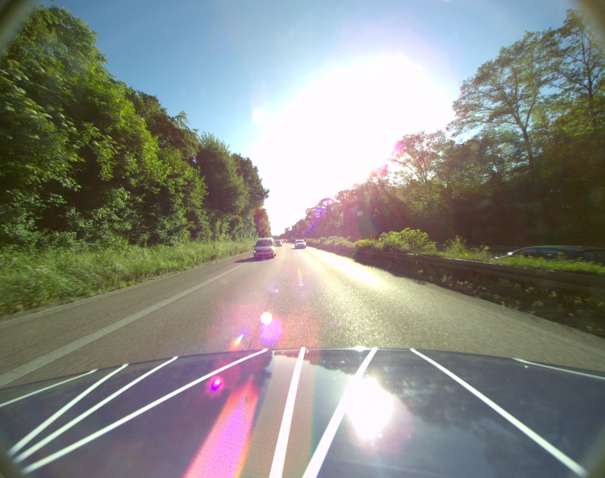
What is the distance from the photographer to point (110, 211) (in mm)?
12045

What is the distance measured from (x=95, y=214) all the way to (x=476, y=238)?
34628mm

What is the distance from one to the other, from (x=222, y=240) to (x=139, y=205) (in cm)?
1609

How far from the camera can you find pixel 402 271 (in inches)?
367

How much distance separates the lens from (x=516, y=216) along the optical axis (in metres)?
20.2

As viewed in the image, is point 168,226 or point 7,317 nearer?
point 7,317

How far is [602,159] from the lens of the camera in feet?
46.1

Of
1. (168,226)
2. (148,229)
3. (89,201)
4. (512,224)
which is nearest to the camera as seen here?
(89,201)

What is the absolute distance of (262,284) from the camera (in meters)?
8.05

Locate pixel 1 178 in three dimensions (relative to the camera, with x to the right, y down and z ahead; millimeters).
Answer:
(-10422, -2181, 7335)

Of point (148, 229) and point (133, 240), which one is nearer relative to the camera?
point (133, 240)

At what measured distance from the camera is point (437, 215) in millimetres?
29748

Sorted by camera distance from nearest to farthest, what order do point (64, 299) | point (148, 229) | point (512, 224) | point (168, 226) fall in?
point (64, 299) < point (148, 229) < point (168, 226) < point (512, 224)

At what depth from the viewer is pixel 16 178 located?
766 cm

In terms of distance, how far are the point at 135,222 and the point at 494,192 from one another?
110 ft

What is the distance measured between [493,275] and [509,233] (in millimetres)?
23137

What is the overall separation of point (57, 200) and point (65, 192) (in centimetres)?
47

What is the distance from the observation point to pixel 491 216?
81.0ft

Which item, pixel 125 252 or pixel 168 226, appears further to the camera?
pixel 168 226

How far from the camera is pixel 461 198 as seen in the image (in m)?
26.8

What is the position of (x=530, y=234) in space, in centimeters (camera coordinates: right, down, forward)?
(2096, -60, 1965)

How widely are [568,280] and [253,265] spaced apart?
13647 millimetres

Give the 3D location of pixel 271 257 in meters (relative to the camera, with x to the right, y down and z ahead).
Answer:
(-2.79, 1.40, 18.34)
